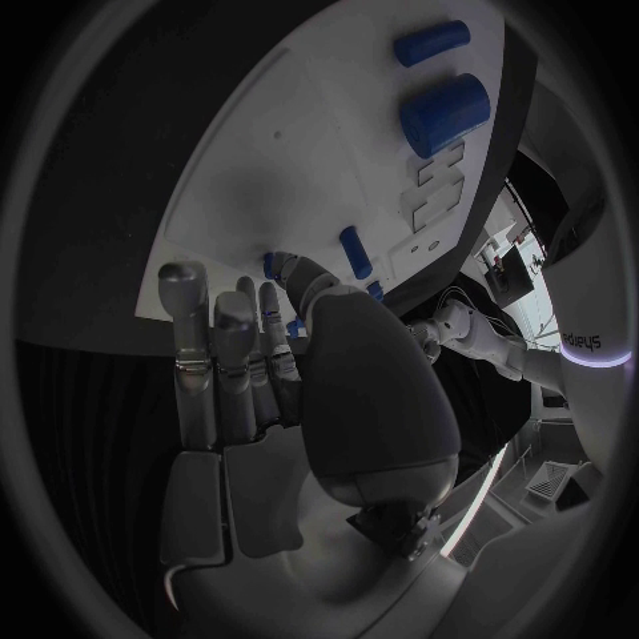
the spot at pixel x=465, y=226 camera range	25.2cm
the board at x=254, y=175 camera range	8.0cm
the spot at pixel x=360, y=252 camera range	13.9cm
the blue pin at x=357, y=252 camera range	14.0cm
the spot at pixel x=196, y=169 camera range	6.3cm
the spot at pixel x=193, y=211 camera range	7.8cm
